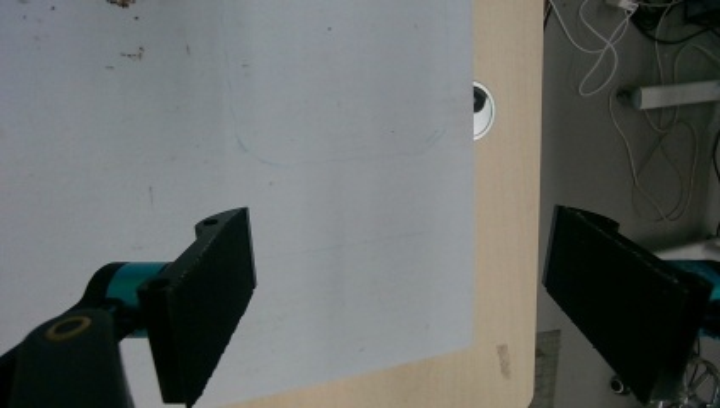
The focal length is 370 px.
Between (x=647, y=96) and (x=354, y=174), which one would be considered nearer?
(x=354, y=174)

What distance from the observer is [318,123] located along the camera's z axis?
296mm

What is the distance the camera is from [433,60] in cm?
31.5

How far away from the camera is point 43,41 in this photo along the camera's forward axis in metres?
0.237

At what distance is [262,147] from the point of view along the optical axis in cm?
28.7

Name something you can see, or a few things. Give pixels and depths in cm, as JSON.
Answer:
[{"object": "bare wooden strip", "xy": [505, 211], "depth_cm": 38.6}]

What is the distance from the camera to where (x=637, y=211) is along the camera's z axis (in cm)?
129.8

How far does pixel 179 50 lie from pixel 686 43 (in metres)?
1.652

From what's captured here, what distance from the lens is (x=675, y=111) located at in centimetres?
128.0

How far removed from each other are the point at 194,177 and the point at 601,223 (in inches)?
10.32

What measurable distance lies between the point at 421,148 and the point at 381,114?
48 millimetres

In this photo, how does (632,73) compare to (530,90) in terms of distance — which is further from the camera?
(632,73)

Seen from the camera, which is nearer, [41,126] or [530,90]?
[41,126]

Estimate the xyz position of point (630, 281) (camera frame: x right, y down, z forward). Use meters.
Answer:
(0.057, 0.016, 0.077)

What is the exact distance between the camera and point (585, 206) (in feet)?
4.031

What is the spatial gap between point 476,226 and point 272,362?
233 mm

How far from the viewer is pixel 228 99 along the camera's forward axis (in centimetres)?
27.4

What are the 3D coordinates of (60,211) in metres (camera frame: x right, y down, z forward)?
(-0.207, 0.006, 0.254)
